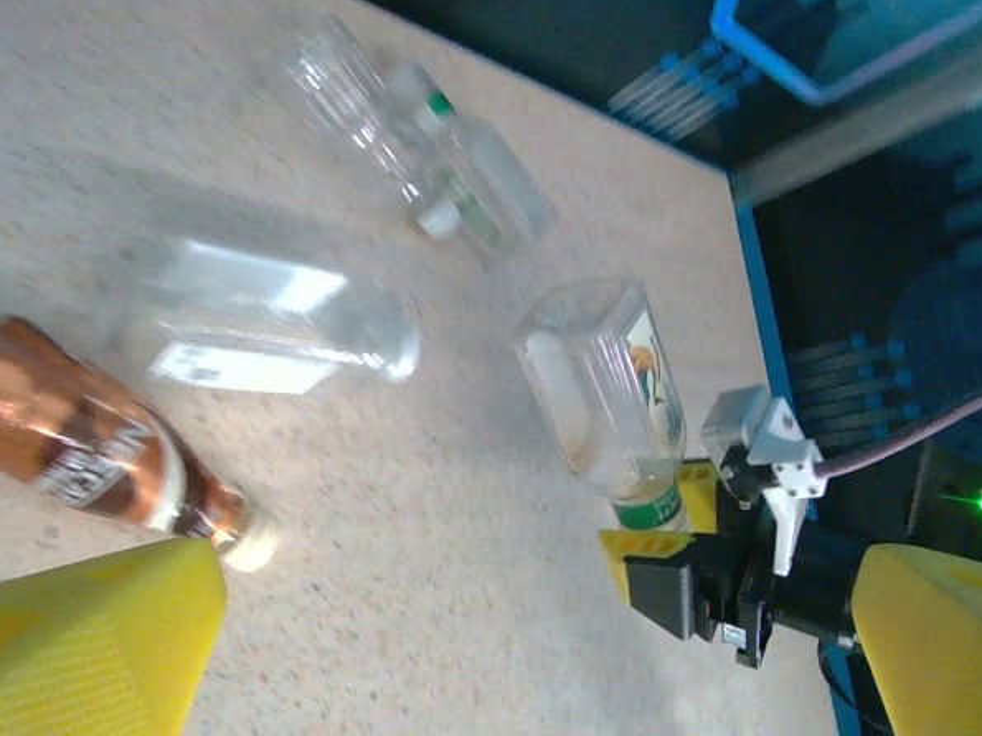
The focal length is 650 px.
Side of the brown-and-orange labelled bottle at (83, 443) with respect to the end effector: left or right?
left
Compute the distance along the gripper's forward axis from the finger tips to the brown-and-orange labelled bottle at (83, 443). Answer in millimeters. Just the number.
151
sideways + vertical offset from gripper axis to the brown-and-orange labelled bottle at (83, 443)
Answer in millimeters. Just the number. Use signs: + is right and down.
[-194, 90]
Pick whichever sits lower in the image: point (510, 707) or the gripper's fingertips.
point (510, 707)
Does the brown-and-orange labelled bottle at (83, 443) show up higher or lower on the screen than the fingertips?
higher
